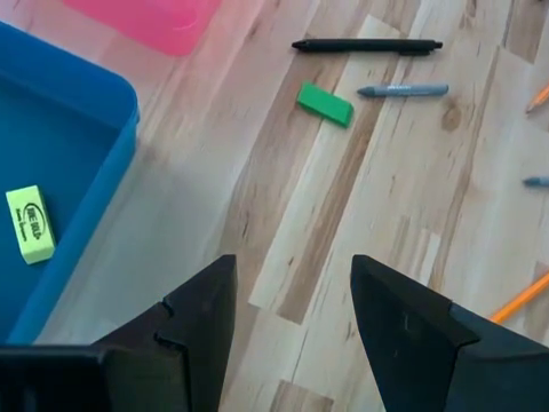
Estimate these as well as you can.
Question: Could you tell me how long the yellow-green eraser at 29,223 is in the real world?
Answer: I make the yellow-green eraser at 29,223 about 5.1 cm.

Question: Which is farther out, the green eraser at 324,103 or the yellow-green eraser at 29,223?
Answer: The green eraser is deeper.

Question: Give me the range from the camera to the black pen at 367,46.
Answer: Looks like 32.7 cm.

